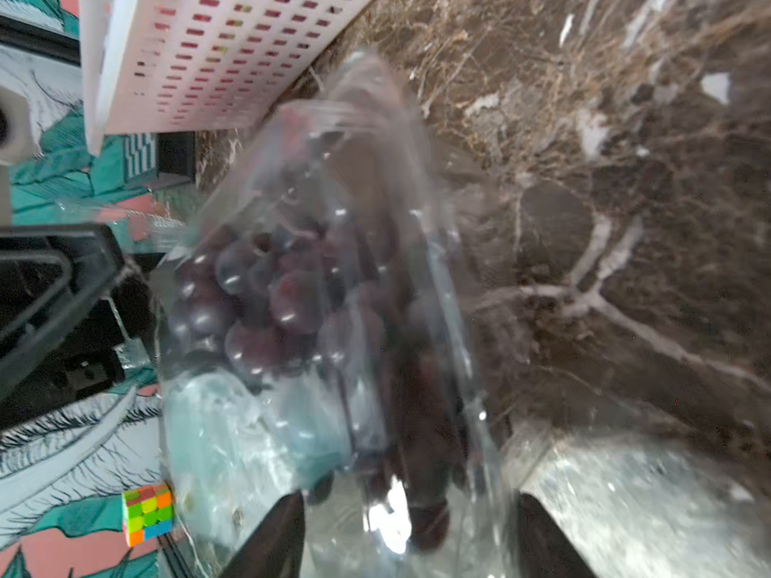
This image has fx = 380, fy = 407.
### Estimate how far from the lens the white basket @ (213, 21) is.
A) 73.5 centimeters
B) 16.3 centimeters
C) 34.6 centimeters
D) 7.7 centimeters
B)

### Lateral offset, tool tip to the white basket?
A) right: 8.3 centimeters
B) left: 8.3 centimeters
B)

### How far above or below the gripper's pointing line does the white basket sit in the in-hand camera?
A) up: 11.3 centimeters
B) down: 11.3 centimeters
A)

